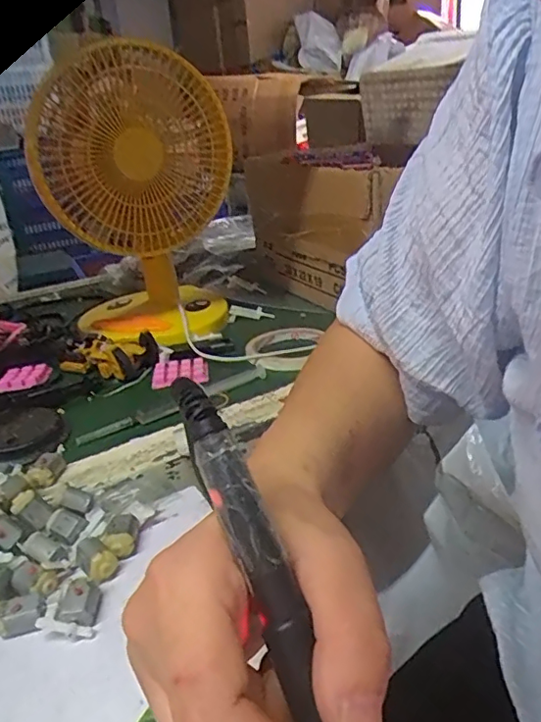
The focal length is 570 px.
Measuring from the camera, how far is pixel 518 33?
218mm

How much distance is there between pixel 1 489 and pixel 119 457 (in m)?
0.09

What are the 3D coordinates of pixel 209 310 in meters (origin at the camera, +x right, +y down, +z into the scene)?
(-0.080, -0.066, 0.742)

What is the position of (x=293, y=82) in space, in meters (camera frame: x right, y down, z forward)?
(0.080, -0.960, 1.953)

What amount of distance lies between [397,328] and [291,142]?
5.711 feet

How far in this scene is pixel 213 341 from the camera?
2.198 ft

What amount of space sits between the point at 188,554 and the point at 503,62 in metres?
0.21

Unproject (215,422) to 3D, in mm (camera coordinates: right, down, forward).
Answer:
(-18, 20, 186)

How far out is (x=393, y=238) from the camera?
32.8 cm

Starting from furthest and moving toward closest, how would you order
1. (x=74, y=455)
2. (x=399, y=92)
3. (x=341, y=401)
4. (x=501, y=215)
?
1. (x=399, y=92)
2. (x=74, y=455)
3. (x=341, y=401)
4. (x=501, y=215)

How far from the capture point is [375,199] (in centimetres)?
60.8

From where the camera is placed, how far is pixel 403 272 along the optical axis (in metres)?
0.33

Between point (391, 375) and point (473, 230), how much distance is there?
0.12m

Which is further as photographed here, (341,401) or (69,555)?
(69,555)

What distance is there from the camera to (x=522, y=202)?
22.7 centimetres

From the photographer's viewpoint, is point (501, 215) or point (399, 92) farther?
point (399, 92)

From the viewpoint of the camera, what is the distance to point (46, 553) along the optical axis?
1.196 ft

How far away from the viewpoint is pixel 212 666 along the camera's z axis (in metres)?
0.15

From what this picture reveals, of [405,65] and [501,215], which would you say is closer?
[501,215]

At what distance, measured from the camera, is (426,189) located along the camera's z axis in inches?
11.33

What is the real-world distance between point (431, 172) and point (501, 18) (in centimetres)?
7.8

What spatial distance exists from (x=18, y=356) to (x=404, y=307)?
0.49 metres

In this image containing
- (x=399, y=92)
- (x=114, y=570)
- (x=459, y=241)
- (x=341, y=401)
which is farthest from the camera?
(x=399, y=92)
